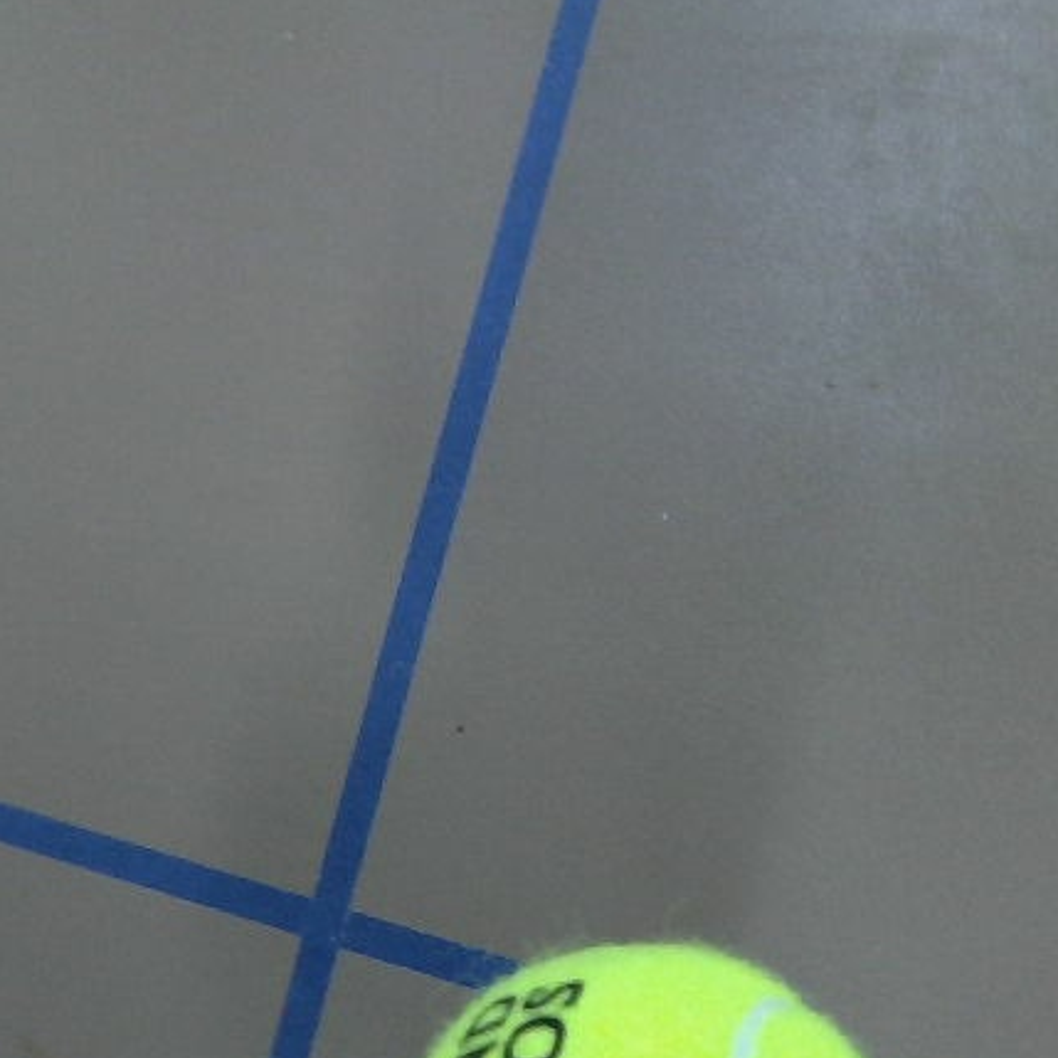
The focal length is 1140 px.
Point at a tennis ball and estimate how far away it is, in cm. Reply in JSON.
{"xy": [607, 1037], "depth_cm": 13.5}
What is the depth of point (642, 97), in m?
0.306
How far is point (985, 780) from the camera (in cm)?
28.4
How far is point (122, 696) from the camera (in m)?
0.306
